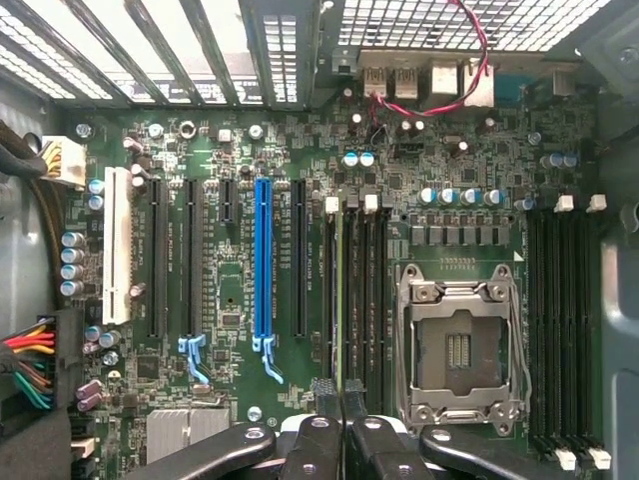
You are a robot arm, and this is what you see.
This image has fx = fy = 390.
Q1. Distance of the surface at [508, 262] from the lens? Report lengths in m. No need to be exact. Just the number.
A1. 0.24

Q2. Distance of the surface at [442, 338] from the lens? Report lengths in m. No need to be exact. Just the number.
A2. 0.23

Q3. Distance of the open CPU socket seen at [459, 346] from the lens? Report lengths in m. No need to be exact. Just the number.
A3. 0.23

